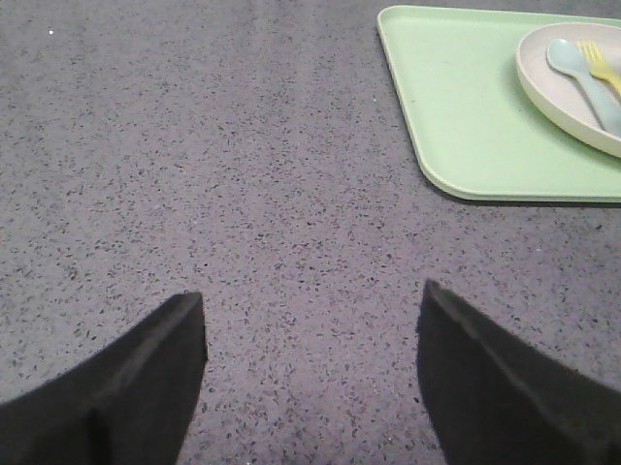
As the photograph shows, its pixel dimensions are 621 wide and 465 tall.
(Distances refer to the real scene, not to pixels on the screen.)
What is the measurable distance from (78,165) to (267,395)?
0.198m

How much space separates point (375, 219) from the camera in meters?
0.305

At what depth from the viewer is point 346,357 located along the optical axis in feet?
0.788

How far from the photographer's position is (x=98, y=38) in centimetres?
41.9

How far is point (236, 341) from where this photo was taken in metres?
0.240

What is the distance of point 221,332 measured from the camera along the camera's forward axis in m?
0.243

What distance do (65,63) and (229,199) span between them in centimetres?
20.4

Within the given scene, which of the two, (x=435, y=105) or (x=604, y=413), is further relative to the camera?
(x=435, y=105)

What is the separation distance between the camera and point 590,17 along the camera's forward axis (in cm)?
50.9

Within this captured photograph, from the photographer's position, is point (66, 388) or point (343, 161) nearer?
point (66, 388)

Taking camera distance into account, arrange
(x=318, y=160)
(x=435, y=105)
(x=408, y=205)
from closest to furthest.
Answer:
(x=408, y=205) → (x=318, y=160) → (x=435, y=105)

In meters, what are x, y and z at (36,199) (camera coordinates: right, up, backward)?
(-0.167, 0.007, -0.291)

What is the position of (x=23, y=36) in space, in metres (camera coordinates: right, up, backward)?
(-0.247, 0.150, -0.411)

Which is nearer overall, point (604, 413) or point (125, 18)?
point (604, 413)

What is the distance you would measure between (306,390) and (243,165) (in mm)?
160

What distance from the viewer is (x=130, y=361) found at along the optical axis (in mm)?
81

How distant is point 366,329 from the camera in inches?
9.89

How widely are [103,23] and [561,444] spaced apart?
0.478 m

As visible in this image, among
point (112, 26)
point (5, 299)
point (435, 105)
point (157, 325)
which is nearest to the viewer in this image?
point (157, 325)

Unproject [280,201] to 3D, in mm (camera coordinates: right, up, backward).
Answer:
(-20, 6, -307)

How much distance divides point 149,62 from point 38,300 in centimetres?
23.1

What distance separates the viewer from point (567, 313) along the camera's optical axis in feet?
0.889

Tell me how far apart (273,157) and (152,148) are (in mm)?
83
